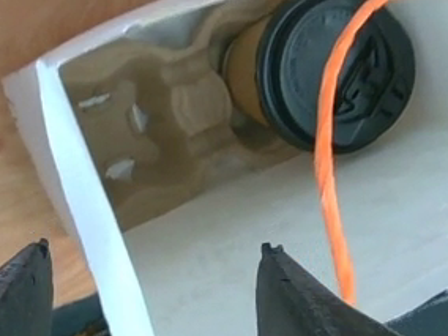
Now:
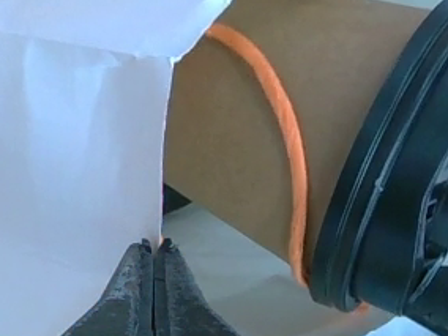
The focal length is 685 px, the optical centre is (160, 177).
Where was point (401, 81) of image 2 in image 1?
moved
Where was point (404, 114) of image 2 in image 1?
moved
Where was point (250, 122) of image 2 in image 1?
moved
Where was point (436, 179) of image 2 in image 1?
moved
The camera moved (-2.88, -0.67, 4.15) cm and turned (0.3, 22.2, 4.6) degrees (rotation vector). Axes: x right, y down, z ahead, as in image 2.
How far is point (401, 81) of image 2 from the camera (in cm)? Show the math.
Match in image 1: it moved, so can't triangulate
Depth by eye ≈ 15.9 cm
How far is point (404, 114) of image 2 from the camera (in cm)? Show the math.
Match in image 1: it moved, so can't triangulate
Depth by eye ≈ 16.0 cm
